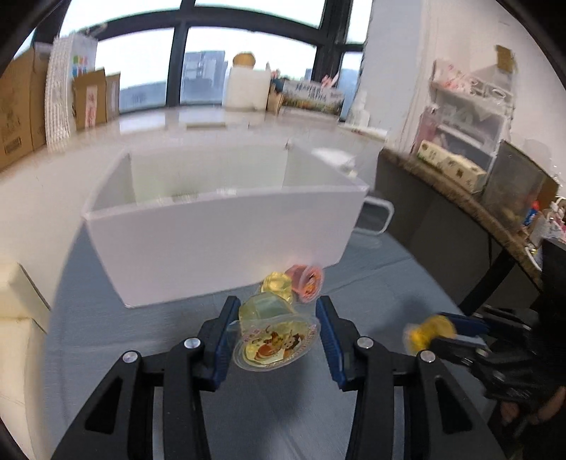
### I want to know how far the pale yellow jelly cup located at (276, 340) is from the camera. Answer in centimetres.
Roughly 10.0 centimetres.

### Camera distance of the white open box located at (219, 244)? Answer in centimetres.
Roughly 19.1 centimetres.

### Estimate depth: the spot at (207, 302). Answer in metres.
Roughly 0.221 metres.

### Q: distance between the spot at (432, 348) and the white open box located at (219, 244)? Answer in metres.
Roughly 0.202 metres.

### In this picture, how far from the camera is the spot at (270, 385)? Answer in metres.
Roughly 0.163 metres.

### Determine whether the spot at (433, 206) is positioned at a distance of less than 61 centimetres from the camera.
No.

